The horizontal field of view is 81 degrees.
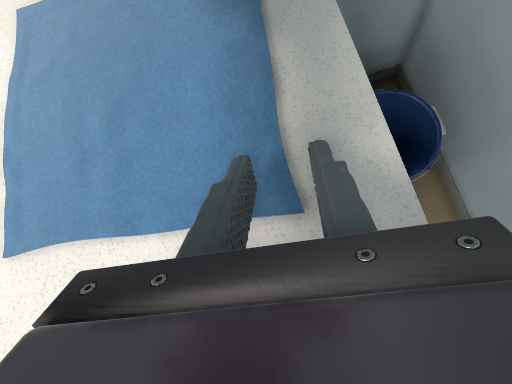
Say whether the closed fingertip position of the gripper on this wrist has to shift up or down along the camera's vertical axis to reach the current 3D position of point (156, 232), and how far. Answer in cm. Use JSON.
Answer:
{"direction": "down", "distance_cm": 4.6}

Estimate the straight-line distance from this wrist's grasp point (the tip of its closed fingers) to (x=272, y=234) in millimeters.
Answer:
52

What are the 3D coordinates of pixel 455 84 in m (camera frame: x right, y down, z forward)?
(0.535, -0.288, 0.799)

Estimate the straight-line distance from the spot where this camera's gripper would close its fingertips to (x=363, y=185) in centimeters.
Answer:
6.0

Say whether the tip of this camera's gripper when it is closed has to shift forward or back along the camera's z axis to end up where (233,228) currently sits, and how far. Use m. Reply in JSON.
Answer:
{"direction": "back", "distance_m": 0.062}

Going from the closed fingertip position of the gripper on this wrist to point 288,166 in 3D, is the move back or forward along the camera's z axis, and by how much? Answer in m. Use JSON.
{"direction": "forward", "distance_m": 0.030}

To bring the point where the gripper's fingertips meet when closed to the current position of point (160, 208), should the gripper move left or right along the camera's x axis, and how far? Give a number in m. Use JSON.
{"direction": "left", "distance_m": 0.088}

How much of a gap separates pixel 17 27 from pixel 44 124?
11.9cm

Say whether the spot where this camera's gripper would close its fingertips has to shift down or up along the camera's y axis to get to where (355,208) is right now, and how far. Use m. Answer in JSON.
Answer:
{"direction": "down", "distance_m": 0.022}

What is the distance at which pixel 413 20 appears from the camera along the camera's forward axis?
871 millimetres

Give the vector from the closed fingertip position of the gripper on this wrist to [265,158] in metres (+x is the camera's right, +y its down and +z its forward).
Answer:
(-0.009, -0.008, 0.032)

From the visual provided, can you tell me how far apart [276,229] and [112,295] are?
0.467 feet

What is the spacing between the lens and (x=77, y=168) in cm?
25.1

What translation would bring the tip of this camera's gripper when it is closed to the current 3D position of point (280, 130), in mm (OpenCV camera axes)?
(2, -29, 36)

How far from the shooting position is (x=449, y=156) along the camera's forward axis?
0.948 meters

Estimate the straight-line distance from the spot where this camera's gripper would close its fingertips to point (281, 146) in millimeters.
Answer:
33

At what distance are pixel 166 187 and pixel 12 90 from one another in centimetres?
19.5

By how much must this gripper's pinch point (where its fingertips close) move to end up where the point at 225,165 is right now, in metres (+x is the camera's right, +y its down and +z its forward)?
(-0.039, -0.004, 0.038)

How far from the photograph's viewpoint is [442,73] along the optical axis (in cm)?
84.3

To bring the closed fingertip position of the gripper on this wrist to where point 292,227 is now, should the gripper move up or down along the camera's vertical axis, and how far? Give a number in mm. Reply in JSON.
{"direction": "down", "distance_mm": 41}
